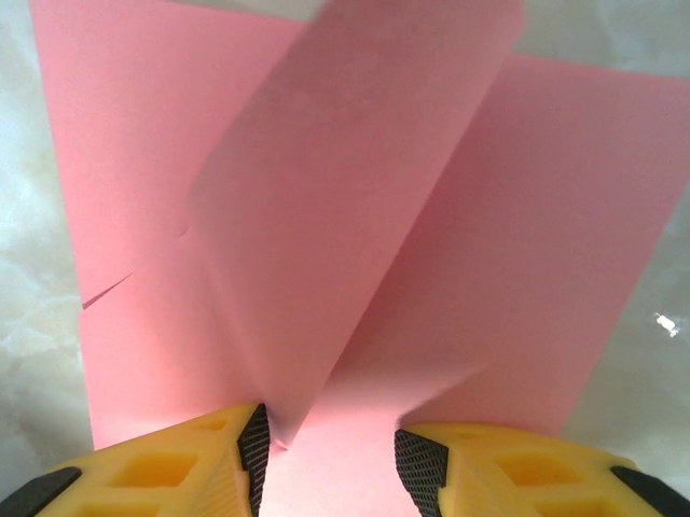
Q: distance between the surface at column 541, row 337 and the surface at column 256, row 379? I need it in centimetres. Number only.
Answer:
5.3
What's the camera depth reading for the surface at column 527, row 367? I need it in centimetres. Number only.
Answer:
6.9
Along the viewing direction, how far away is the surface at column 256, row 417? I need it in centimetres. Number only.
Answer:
8.5
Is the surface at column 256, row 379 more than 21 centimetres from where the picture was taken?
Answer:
Nope
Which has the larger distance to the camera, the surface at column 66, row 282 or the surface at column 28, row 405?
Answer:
surface at column 28, row 405
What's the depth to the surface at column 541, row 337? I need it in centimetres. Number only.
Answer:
6.6
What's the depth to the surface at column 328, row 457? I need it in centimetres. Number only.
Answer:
8.6
